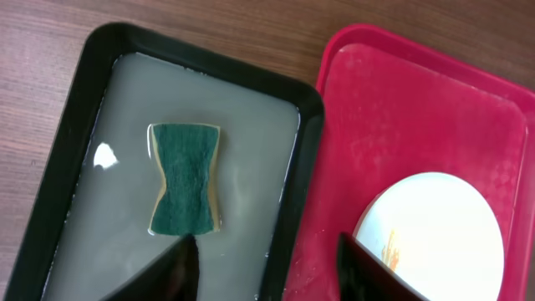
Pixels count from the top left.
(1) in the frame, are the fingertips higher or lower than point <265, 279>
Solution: higher
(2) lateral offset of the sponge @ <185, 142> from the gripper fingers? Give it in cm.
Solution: left: 6 centimetres
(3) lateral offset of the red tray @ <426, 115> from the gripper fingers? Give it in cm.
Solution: right: 18 centimetres
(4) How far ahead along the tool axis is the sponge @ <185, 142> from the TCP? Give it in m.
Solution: 0.12 metres
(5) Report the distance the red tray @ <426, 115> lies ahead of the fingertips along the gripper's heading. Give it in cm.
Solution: 22 centimetres
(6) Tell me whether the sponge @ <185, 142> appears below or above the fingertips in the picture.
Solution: above
